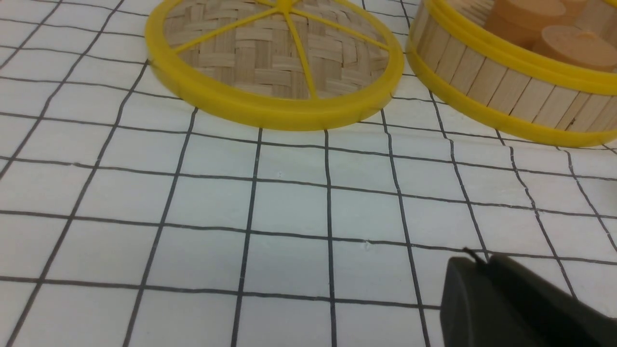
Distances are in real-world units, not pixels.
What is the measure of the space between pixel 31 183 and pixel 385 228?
0.21 metres

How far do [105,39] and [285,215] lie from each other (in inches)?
8.97

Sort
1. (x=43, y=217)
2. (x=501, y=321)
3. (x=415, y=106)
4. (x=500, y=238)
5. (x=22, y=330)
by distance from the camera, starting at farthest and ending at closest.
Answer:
(x=415, y=106) > (x=500, y=238) > (x=43, y=217) > (x=22, y=330) > (x=501, y=321)

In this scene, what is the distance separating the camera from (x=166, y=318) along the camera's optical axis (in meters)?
0.21

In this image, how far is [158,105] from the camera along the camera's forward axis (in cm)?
31.5

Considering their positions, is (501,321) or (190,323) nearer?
(501,321)

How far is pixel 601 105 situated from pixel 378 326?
0.848 ft

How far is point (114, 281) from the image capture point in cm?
21.8

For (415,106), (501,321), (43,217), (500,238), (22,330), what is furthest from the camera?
(415,106)

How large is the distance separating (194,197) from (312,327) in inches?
4.10

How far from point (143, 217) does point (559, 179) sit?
0.976 feet

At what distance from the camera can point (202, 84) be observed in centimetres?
31.0

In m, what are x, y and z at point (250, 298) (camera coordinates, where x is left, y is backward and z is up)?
(0.031, -0.223, -0.061)

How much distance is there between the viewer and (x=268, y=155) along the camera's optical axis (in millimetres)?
298

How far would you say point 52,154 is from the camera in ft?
0.88

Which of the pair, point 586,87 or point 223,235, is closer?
point 223,235

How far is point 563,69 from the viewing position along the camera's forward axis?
32.0 cm

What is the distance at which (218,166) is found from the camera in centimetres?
28.2

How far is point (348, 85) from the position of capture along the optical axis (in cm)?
34.1

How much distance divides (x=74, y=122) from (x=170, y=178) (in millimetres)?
81

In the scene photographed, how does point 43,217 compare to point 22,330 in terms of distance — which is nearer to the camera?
point 22,330

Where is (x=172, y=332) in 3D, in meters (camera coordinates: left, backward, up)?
(0.065, -0.205, -0.072)

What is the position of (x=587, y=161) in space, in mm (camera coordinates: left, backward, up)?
(-224, -354, 14)
